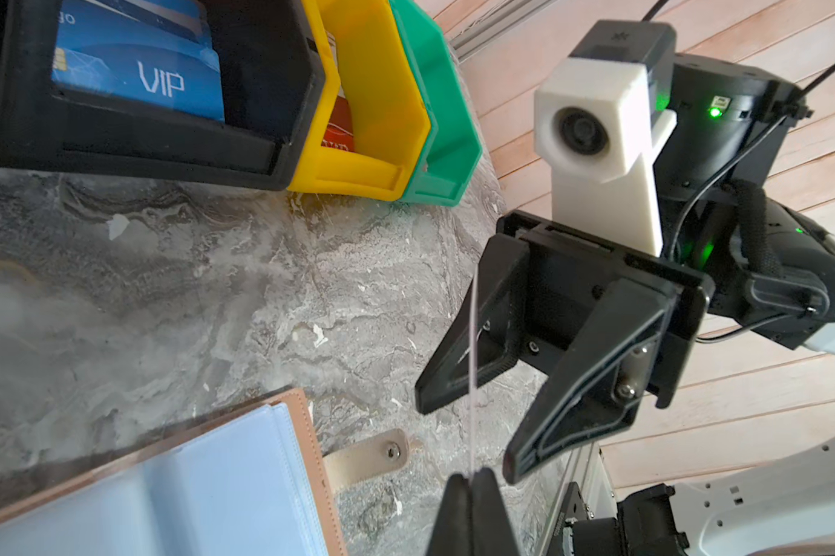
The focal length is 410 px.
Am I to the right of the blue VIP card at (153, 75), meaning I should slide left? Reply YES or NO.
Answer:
YES
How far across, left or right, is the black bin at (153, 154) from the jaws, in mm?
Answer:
Left by 133 mm
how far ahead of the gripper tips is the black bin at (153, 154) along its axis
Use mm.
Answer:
116 mm
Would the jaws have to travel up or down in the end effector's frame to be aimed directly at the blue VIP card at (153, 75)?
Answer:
Up
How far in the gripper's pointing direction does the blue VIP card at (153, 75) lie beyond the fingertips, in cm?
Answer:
15.8 cm
